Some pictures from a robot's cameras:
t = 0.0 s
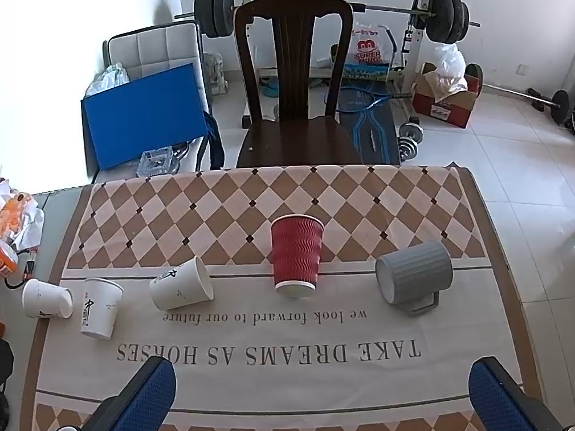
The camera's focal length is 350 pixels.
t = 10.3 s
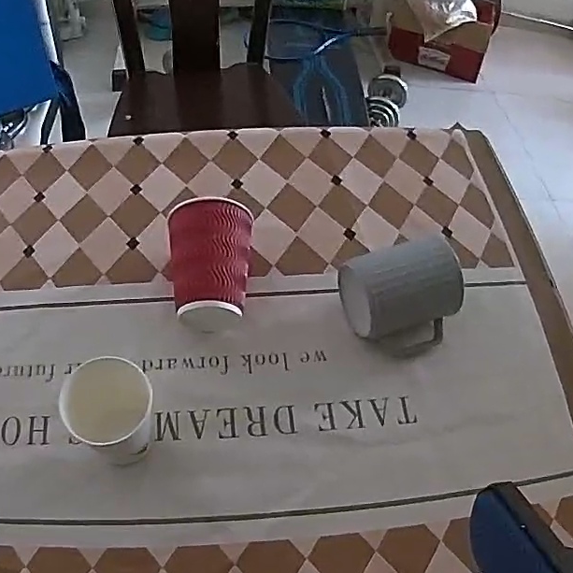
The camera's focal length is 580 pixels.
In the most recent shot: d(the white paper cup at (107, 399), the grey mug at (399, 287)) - 275mm
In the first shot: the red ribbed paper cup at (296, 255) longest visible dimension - 129mm
